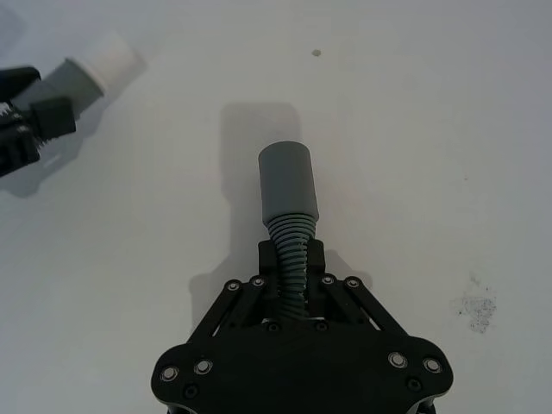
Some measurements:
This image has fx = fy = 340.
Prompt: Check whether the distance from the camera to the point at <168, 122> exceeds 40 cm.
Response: no

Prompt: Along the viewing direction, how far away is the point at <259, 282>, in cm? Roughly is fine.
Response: Around 15 cm.

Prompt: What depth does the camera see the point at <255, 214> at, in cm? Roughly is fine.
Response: About 18 cm from the camera.

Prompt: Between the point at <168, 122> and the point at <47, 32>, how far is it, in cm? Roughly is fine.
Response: It's about 11 cm.

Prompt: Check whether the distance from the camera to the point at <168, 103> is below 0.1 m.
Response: no

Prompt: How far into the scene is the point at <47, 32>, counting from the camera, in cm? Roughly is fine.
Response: About 22 cm.

